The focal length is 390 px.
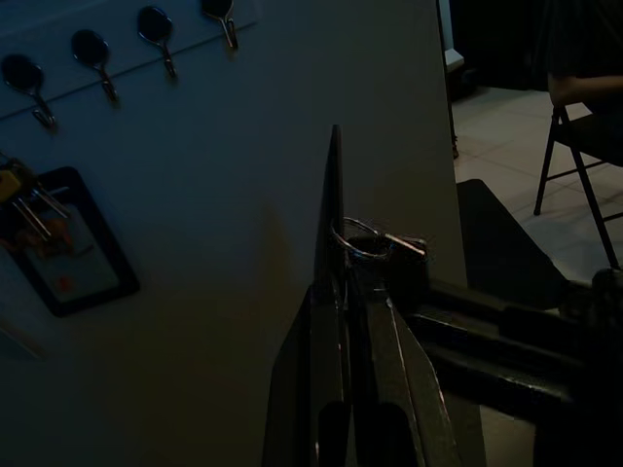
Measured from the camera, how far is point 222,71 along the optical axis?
284mm

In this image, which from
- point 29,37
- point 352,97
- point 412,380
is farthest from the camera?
point 352,97

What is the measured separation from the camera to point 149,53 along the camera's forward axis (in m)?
0.265

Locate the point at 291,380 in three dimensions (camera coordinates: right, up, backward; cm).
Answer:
(-0.3, -2.8, -7.5)

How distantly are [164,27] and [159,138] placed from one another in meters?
0.074

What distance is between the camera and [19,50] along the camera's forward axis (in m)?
0.242

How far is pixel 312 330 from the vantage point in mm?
83

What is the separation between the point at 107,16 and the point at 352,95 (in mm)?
184

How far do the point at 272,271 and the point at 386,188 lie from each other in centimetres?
13.3

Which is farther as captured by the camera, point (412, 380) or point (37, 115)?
point (37, 115)

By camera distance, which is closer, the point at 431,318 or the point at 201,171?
the point at 431,318

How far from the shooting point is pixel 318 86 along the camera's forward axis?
1.023 feet

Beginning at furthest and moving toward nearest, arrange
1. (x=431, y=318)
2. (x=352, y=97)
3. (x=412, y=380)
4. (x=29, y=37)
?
(x=352, y=97)
(x=29, y=37)
(x=431, y=318)
(x=412, y=380)

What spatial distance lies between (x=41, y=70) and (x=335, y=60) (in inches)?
8.03

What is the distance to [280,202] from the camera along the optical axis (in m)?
0.334

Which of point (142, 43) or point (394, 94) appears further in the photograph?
point (394, 94)

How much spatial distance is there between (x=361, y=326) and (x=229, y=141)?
24.9 centimetres

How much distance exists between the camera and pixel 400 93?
339 millimetres

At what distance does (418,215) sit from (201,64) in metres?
0.242

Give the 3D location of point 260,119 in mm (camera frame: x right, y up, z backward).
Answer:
(-38, 91, -305)

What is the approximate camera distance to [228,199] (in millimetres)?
318

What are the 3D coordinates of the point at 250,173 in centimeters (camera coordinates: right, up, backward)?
(-4.7, 5.0, -31.7)

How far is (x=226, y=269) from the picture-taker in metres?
0.335
